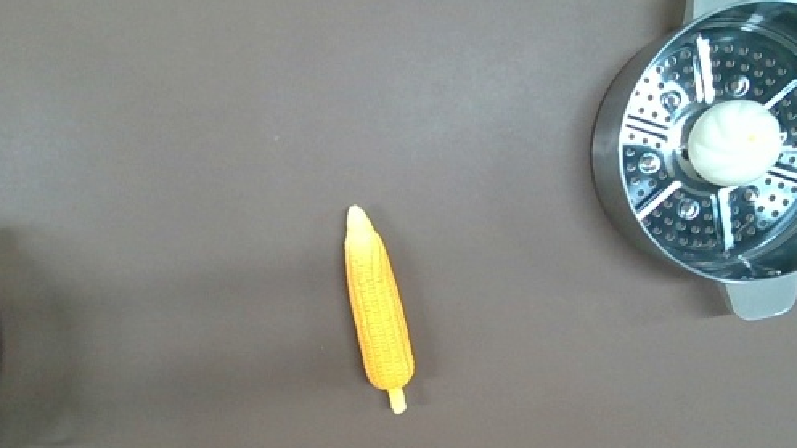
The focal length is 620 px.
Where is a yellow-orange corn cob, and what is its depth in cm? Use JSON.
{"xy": [381, 315], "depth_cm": 57.5}
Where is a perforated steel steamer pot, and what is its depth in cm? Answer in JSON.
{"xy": [731, 55], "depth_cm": 57.5}
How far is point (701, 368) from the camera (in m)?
0.62
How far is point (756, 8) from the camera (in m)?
0.52
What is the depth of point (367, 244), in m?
0.57
